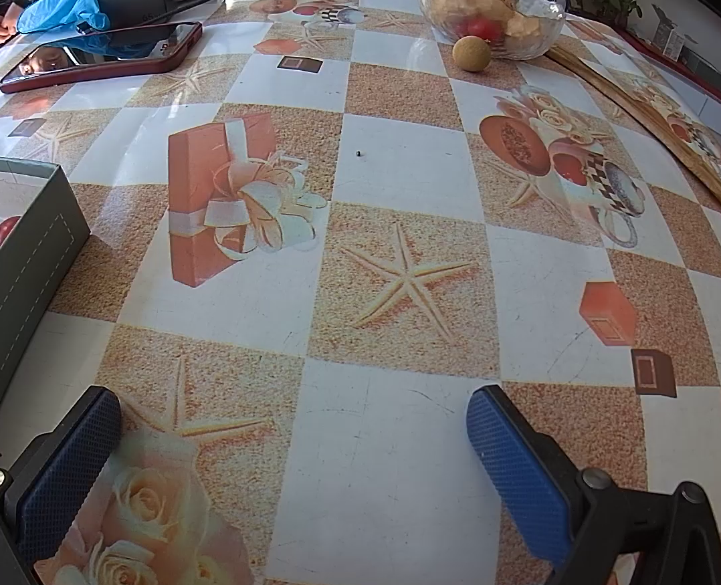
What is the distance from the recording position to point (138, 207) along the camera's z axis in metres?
0.145

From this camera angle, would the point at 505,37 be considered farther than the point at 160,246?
Yes

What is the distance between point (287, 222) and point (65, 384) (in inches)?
3.84

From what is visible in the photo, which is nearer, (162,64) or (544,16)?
(162,64)

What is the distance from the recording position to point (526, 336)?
135 mm

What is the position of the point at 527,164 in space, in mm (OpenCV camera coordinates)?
(87, -63, 190)

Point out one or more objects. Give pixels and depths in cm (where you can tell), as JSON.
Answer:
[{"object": "phone", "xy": [102, 59], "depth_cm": 20.7}, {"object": "kiwi", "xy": [471, 54], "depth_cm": 23.1}, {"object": "red tomato", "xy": [3, 233]}]

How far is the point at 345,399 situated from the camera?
0.116m

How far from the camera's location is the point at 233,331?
0.122 meters

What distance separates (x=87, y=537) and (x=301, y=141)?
17.5 cm

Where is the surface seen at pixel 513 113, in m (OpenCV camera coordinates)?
(0.095, -0.104, 0.218)

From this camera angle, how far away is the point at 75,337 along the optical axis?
111 millimetres

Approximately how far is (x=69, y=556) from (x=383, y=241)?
147 millimetres

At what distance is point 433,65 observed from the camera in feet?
0.790

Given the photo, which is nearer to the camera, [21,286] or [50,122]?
[21,286]

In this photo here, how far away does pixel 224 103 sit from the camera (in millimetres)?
189

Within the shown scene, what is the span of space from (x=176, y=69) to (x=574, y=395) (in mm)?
272

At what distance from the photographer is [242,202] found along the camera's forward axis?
15.1cm
